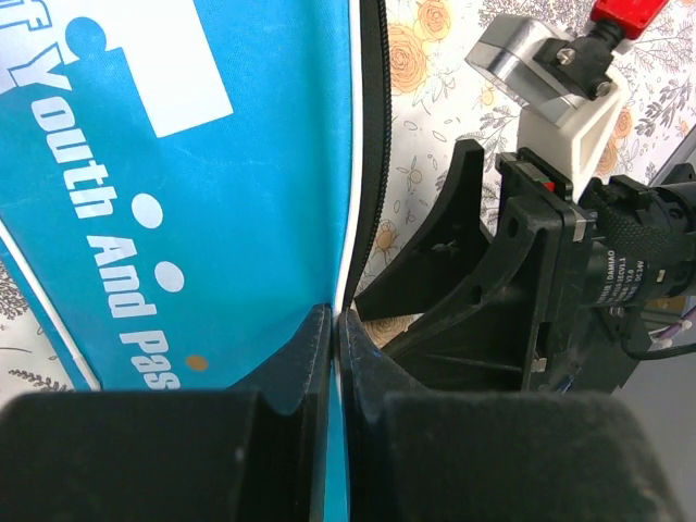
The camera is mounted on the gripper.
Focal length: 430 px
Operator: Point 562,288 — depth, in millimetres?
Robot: 176
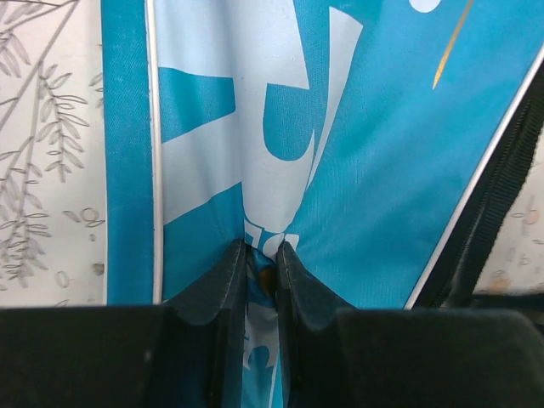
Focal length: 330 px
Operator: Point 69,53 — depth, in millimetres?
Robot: 124
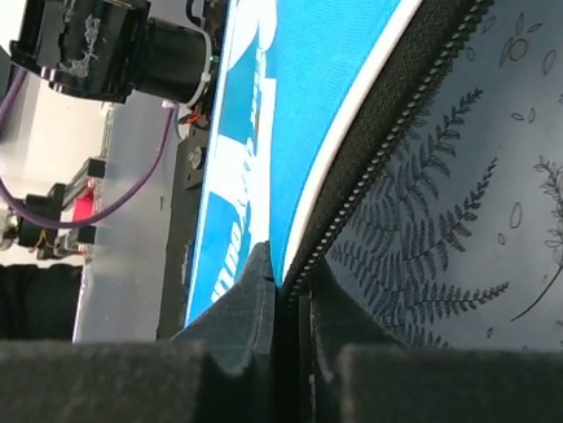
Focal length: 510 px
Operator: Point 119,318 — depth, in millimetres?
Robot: 591
